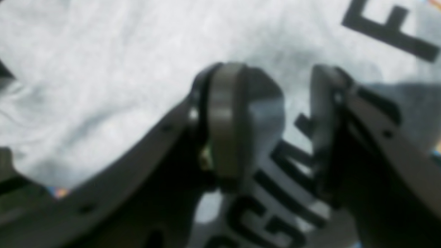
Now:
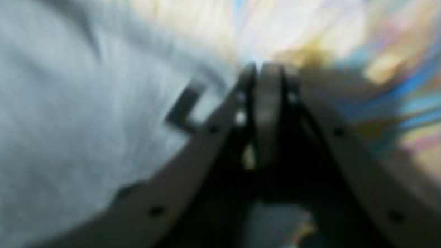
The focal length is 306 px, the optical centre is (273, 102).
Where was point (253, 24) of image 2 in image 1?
out of view
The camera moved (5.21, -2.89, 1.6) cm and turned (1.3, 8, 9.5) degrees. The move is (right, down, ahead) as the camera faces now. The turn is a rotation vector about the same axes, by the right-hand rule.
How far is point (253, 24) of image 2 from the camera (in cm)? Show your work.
Match in image 1: out of view, so can't triangulate
Depth by eye ≈ 12.9 cm
